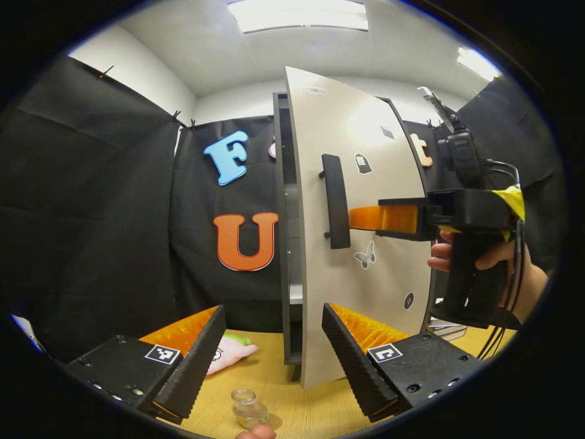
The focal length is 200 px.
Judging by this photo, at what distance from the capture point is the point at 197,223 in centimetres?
80.0

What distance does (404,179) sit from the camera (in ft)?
1.181

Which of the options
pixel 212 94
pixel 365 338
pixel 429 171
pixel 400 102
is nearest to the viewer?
pixel 365 338

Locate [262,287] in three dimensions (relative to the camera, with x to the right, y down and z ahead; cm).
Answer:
(-11.9, 31.4, 74.2)

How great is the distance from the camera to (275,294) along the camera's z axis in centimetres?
73.0

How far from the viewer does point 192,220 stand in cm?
79.7

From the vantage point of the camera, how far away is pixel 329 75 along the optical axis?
49.70 inches

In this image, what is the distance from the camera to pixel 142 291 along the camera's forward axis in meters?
0.584

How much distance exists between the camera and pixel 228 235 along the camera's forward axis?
80.0 cm

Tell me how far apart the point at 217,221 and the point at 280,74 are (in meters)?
1.678

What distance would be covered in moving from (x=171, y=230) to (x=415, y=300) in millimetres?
935

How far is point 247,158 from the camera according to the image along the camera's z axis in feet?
2.944

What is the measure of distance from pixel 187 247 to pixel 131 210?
0.318m

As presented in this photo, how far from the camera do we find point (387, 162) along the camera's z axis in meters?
0.349

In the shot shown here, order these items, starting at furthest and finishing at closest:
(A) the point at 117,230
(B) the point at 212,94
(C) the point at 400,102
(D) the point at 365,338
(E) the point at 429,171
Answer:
(B) the point at 212,94 → (C) the point at 400,102 → (E) the point at 429,171 → (A) the point at 117,230 → (D) the point at 365,338

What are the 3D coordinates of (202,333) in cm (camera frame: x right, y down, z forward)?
(-5.5, 8.1, 9.3)

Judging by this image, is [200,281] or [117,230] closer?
[117,230]

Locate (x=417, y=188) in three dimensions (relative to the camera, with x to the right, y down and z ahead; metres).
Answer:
(0.286, -0.078, 0.373)

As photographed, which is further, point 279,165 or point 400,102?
point 400,102

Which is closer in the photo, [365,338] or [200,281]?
[365,338]

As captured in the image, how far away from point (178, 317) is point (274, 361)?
54.0cm

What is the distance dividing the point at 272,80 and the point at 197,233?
1.659 metres

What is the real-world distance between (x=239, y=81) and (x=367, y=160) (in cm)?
186.6
